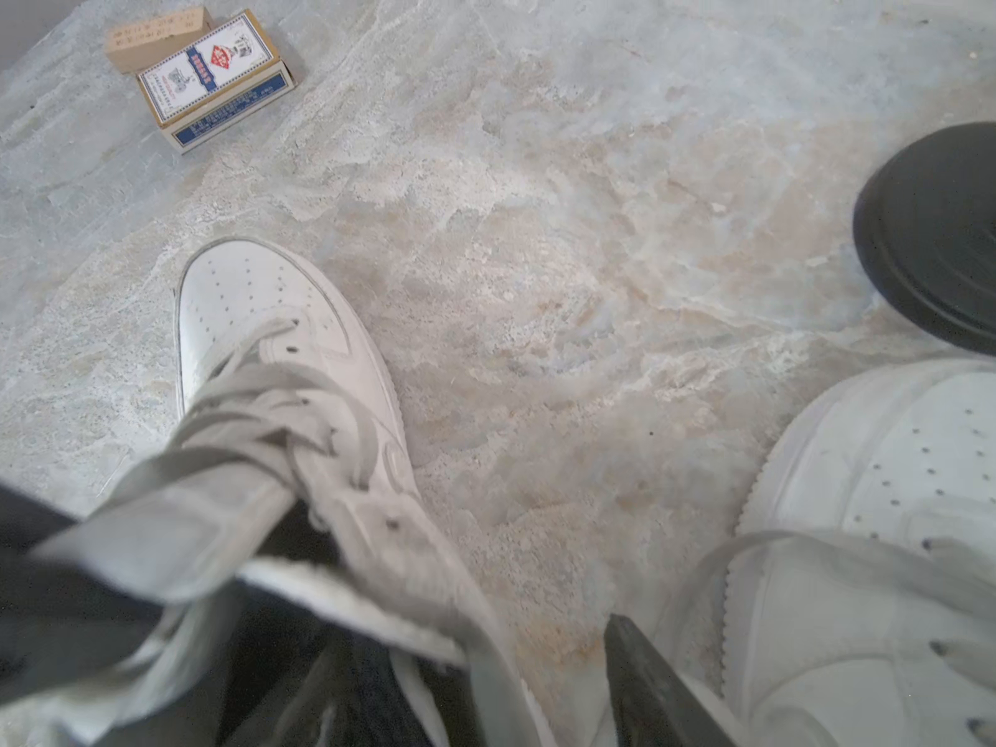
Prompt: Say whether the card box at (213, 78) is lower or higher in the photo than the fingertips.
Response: Higher.

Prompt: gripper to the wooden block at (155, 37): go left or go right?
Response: Left.

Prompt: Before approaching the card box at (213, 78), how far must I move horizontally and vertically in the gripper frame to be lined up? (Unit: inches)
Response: 7.1 in to the left, then 5.5 in up.

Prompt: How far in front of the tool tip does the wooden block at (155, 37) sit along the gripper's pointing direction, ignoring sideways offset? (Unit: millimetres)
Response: Approximately 332 mm.

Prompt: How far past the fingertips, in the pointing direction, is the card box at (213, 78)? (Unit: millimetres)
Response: Approximately 282 mm.

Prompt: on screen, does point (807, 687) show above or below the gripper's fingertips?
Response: Below.

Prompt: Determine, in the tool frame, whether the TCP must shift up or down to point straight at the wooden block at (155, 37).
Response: Up.

